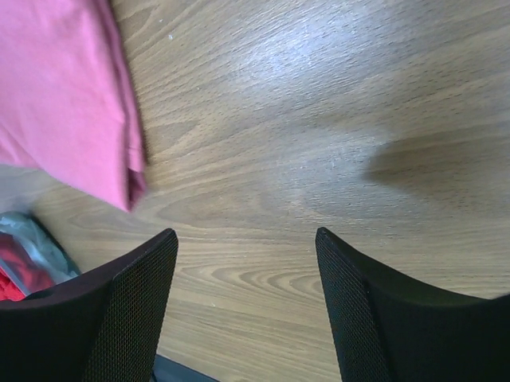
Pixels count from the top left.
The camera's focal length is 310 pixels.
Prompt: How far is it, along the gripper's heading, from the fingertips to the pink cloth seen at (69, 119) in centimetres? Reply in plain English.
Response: I'd say 14.0 centimeters.

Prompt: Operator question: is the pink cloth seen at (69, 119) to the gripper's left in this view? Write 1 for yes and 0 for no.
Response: 1

